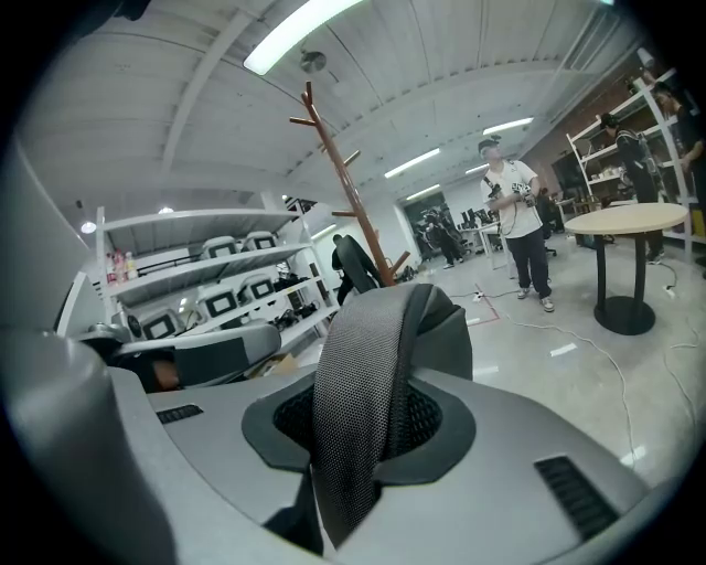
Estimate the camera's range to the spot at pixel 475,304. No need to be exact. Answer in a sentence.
The camera's distance to the spot at pixel 475,304 comes out to 1.8 m.

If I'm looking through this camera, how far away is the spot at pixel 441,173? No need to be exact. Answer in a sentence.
In camera coordinates, the spot at pixel 441,173 has a depth of 4.3 m.

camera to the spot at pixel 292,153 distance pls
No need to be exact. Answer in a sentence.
Seen from the camera, the spot at pixel 292,153 lies at a depth of 2.0 m.

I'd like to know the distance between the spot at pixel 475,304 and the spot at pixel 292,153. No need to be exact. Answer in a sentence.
Between the spot at pixel 475,304 and the spot at pixel 292,153, the distance is 3.2 m.

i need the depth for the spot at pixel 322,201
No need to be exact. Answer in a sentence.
In this image, the depth of the spot at pixel 322,201 is roughly 3.4 m.

